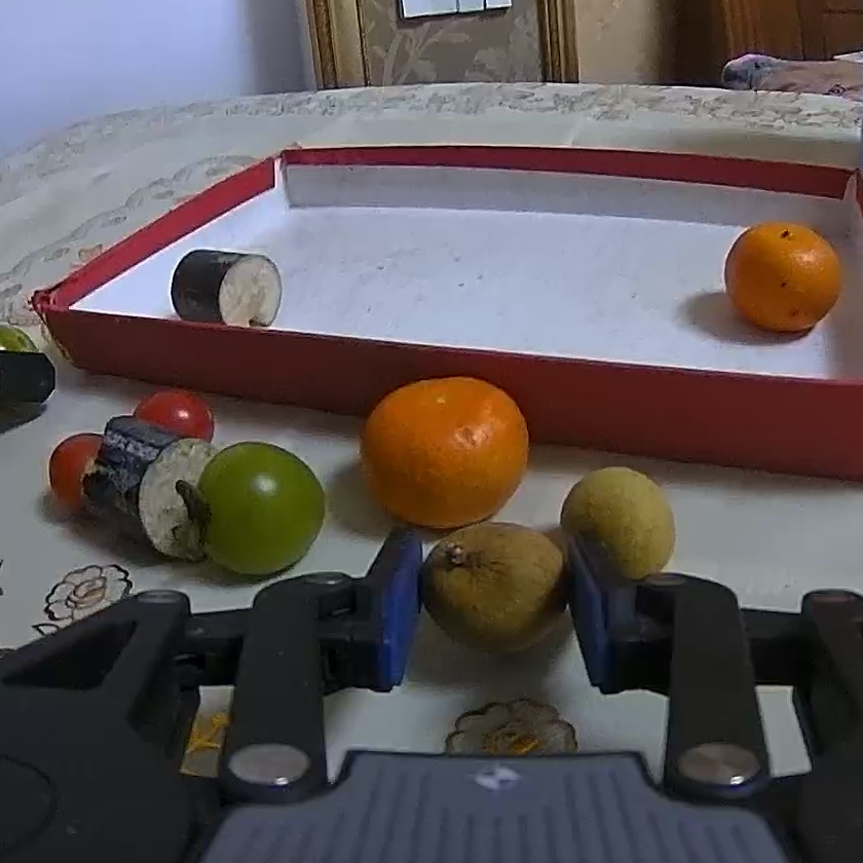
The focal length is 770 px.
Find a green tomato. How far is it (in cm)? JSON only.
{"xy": [260, 507], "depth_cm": 17.7}
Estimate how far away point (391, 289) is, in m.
0.331
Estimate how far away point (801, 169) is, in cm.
34.0
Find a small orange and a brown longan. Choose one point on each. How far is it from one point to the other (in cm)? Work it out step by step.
Small orange: pixel (781, 275), depth ≈ 25.7 cm
Brown longan: pixel (496, 587), depth ≈ 13.1 cm
Gap across the image ≈ 12.2 cm
Depth gap = 25.7 - 13.1 = 12.6 cm
Total distance = √(gap across the image² + depth gap²) = √(12.2² + 12.6²) = 17.5 cm
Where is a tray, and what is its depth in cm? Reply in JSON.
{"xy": [620, 417], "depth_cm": 21.2}
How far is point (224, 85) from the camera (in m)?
1.055
